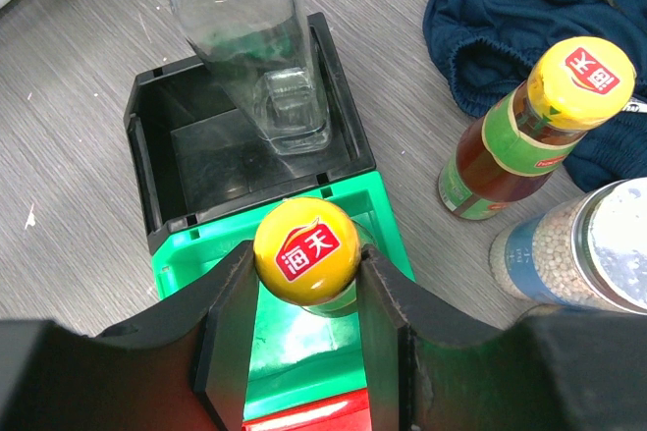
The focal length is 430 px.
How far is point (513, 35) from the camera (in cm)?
32.4
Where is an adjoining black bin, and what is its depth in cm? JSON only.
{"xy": [213, 173], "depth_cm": 36.2}
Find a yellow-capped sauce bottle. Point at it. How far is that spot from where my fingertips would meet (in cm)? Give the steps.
Where the fingertips would meet: pixel (305, 252), depth ≈ 14.9 cm
Yellow-capped sauce bottle: pixel (516, 143), depth ≈ 18.7 cm
Forward = object depth − fingertip depth = 18.7 − 14.9 = 3.8 cm
Right of the fingertips ≈ 9.3 cm
Down from the fingertips ≈ -4.3 cm
Distance = √(forward² + right² + down²) = √(3.8² + 9.3² + (-4.3)²) = 10.9 cm
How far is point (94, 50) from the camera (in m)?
0.40
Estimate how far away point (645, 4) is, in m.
0.31
